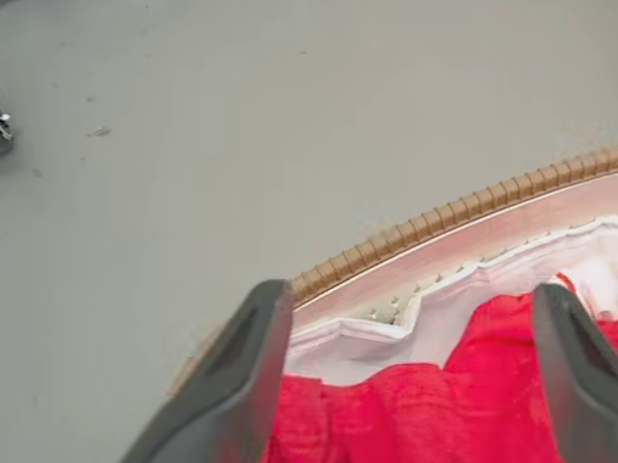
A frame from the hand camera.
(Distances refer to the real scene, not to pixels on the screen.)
- Next, the distance between the spot at pixel (399, 293) and the spot at pixel (601, 361).
- 20 cm
- Let me know whether the spot at pixel (594, 457) is farther from the camera than 20 cm. Answer yes or no.
- no
- what is distance of the spot at pixel (92, 156) to the camera
- 50 cm
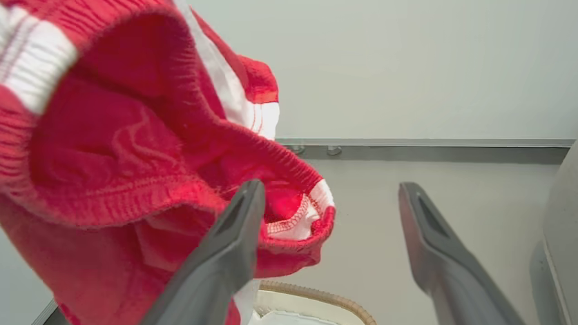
- Next, the distance between the spot at pixel (255, 20) and the spot at pixel (551, 43).
- 53 cm
- Let me know whether the spot at pixel (566, 225) is farther from the camera than 20 cm. Answer yes or no.
- yes
- what is distance of the spot at pixel (551, 43) to the camera
- 52 cm
